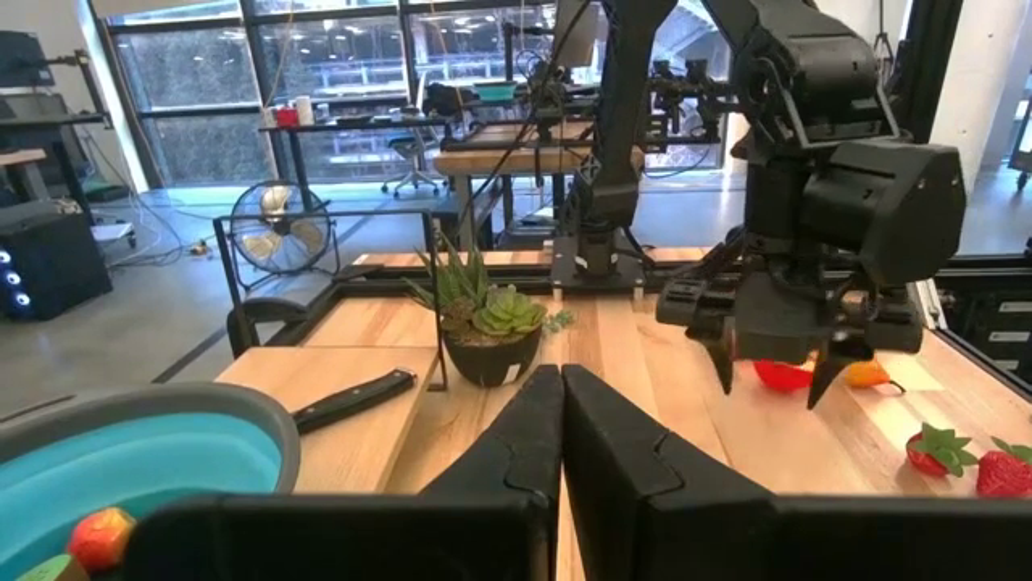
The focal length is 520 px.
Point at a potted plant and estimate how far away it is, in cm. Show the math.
Position in the image: (495, 321)
Edge pixels: (437, 289), (533, 357)
Span in pixels = √((533 − 437)² + (357 − 289)²) = 118 px
Physical span ≈ 11.5 cm
Distance = focal length × physical span ÷ span in pixels = 520 × 11.5 ÷ 118 = 50.7 cm
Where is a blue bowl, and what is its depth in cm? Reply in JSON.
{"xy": [145, 446], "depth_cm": 30.0}
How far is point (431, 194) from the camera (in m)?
3.885
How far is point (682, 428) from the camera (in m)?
0.448
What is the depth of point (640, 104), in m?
0.579
